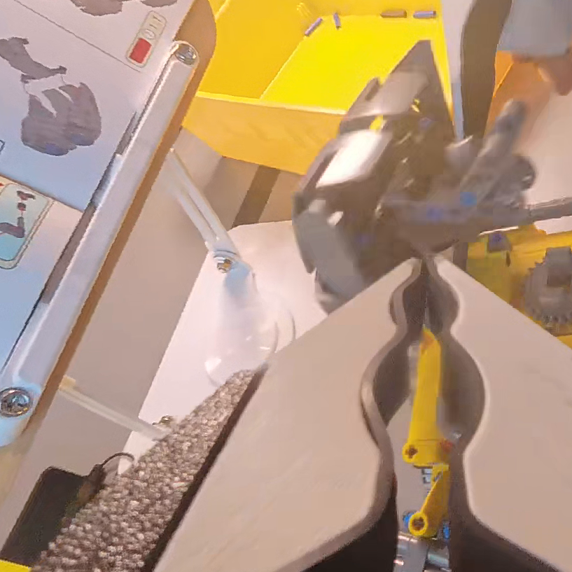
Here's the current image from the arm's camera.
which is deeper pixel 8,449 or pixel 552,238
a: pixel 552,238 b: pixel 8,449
b
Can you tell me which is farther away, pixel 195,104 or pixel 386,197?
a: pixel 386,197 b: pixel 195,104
b
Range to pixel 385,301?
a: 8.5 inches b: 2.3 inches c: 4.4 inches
c
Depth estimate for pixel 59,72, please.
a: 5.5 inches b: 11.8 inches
b
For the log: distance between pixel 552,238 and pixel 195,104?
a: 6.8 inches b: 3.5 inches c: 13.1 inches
c
